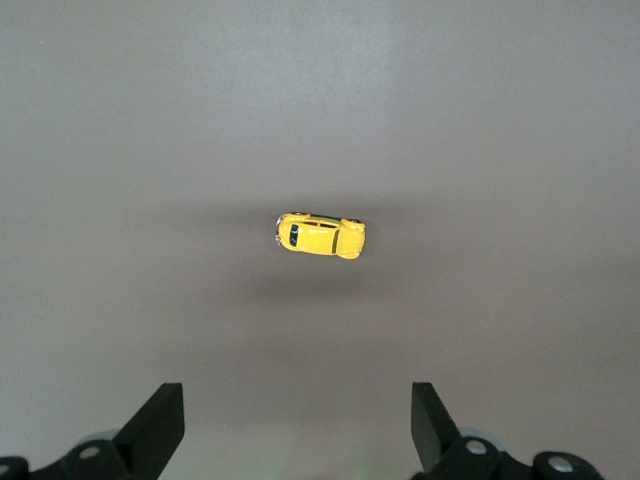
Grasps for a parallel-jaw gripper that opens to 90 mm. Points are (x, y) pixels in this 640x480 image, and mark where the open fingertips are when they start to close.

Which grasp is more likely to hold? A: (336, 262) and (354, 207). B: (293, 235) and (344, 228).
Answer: A

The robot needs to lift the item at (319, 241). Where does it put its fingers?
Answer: [[316, 255], [323, 208]]

